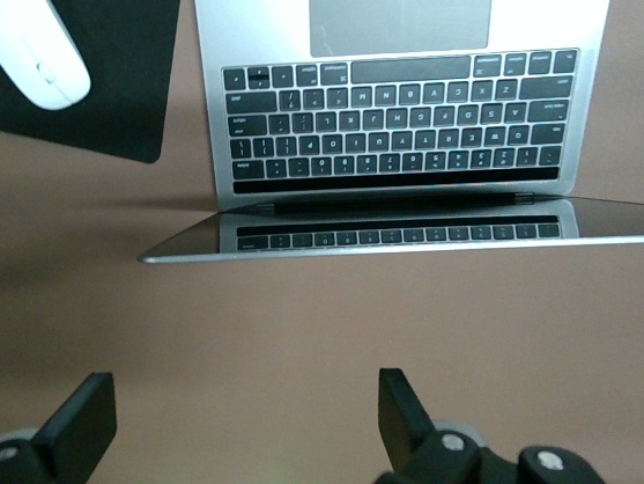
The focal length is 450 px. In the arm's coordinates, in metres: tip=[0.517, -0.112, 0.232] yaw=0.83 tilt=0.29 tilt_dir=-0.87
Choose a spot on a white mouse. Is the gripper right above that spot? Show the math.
White mouse: at (15, 17)
Where the gripper would land: (269, 223)
Error right in the picture ≈ -0.186 m
Error up in the picture ≈ 0.134 m
Picture right, in the arm's axes = (cos(yaw), sin(yaw)) = (cos(0.83), sin(0.83)) = (0.675, 0.738)
Picture up, in the arm's axes = (-sin(yaw), cos(yaw)) = (-0.738, 0.675)
Move = error right · picture right + error up · picture up = -0.186 · (0.675, 0.738) + 0.134 · (-0.738, 0.675) = (-0.224, -0.047) m
Goal = tip + move = (0.517, -0.112) + (-0.224, -0.047) = (0.293, -0.159) m
Length of the move = √((-0.224)² + (-0.047)²) = 0.229 m
Lined up (within 0.02 m)? 0.229 ≥ 0.02, so no
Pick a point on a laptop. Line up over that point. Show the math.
Laptop: at (395, 70)
Where the gripper would land: (269, 223)
Error right in the picture ≈ 0.095 m
Error up in the picture ≈ 0.090 m
Picture right, in the arm's axes = (cos(yaw), sin(yaw)) = (cos(0.83), sin(0.83)) = (0.675, 0.738)
Picture up, in the arm's axes = (-sin(yaw), cos(yaw)) = (-0.738, 0.675)
Move = error right · picture right + error up · picture up = 0.095 · (0.675, 0.738) + 0.090 · (-0.738, 0.675) = (-0.002, 0.131) m
Goal = tip + move = (0.517, -0.112) + (-0.002, 0.131) = (0.515, 0.019) m
Length of the move = √((-0.002)² + 0.131²) = 0.131 m
Lined up already (within 0.02 m)? 0.131 ≥ 0.02, so no
